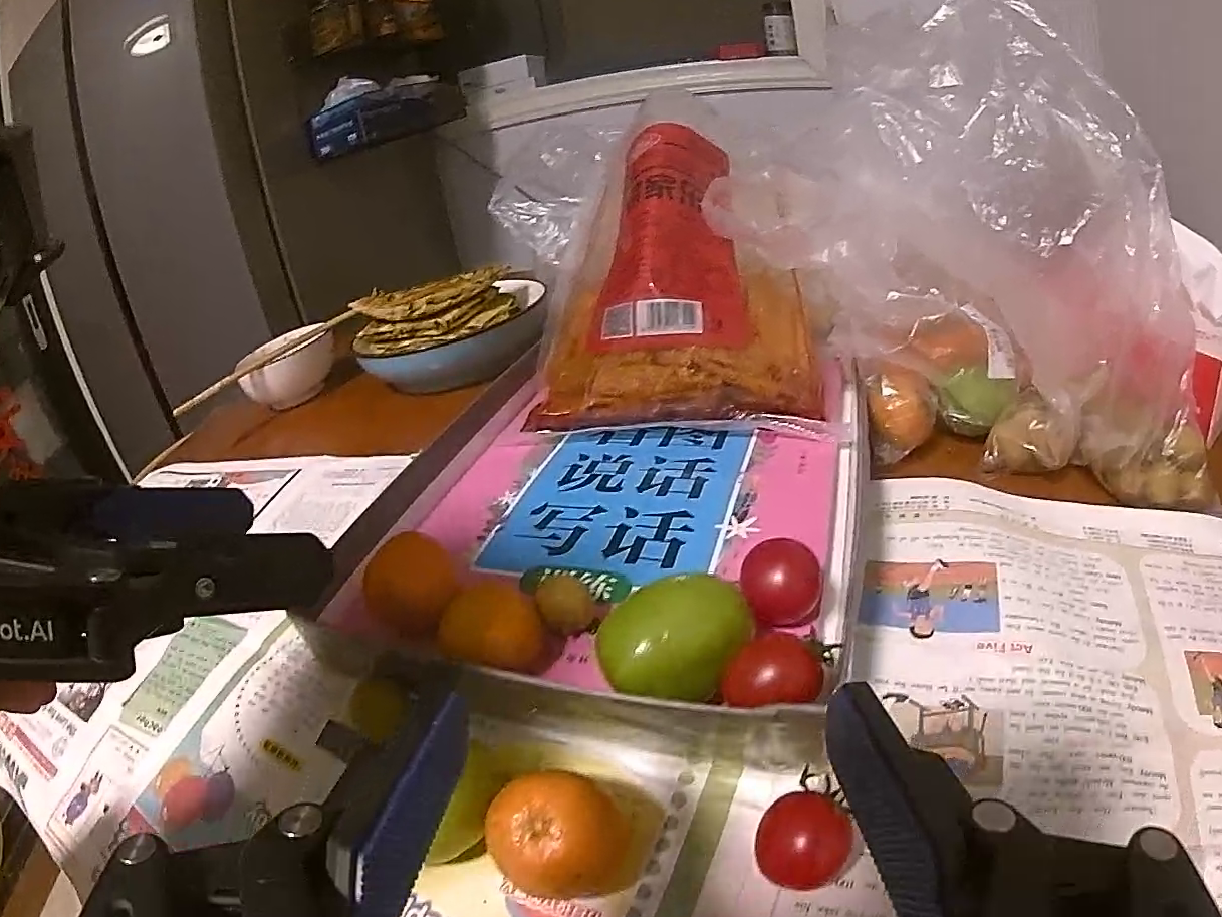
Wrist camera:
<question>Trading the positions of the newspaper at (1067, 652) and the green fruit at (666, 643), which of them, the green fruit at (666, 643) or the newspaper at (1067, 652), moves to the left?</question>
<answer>the newspaper</answer>
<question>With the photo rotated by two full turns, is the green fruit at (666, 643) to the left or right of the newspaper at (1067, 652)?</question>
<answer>left</answer>
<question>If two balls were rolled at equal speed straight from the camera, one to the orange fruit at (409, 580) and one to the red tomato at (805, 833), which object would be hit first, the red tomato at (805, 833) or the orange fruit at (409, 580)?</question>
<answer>the red tomato</answer>
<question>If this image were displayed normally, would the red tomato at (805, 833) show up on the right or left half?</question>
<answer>right</answer>
